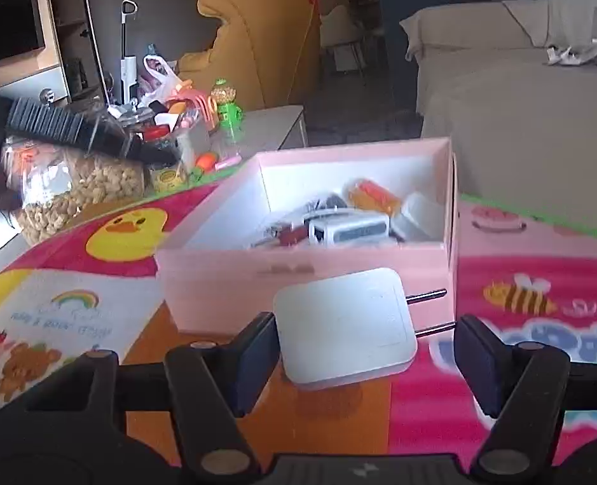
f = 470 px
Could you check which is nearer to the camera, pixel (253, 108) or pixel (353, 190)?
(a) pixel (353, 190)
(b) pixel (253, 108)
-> a
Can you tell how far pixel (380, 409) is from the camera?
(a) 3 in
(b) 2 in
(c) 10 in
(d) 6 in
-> c
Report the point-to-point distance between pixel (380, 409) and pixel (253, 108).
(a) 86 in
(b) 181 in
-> a
